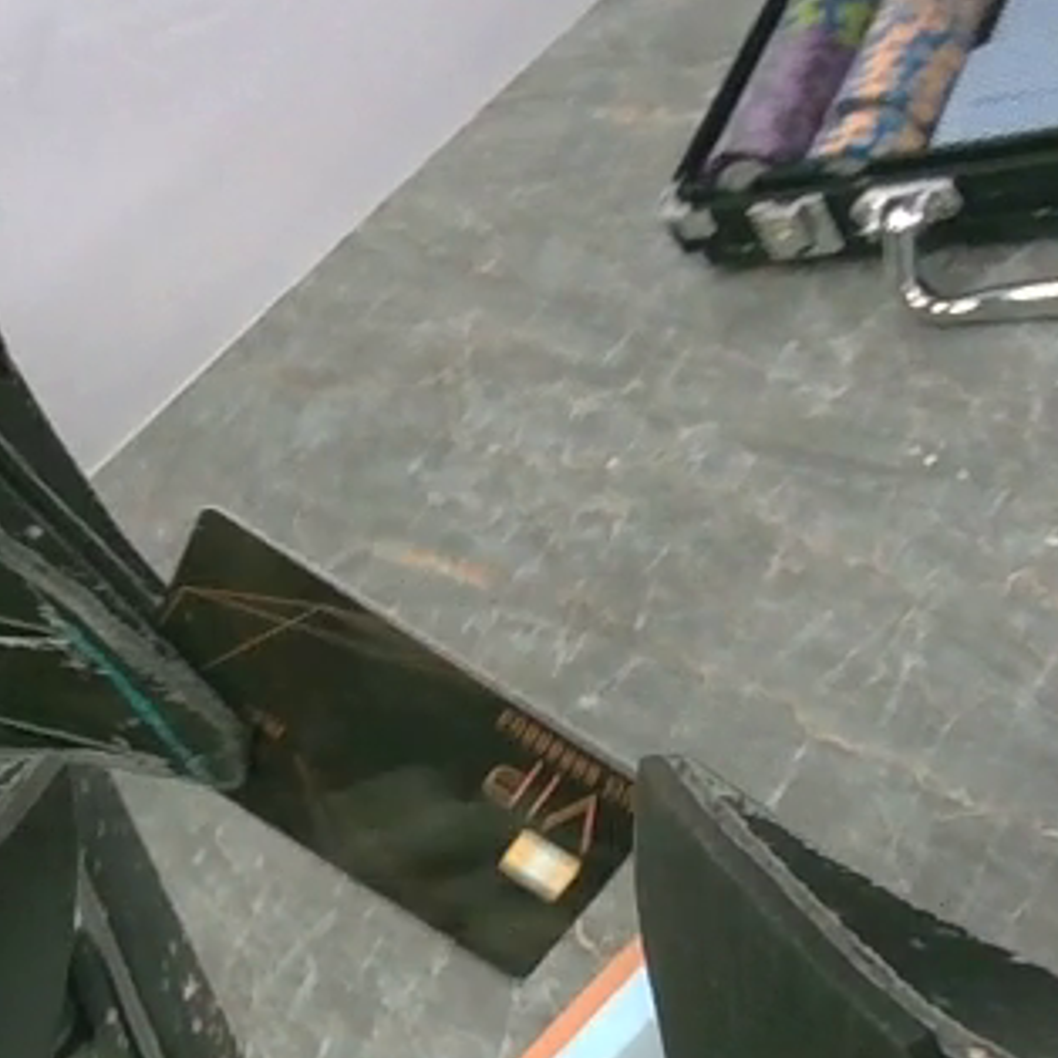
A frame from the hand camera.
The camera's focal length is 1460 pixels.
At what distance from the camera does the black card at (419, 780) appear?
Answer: About 23.4 centimetres.
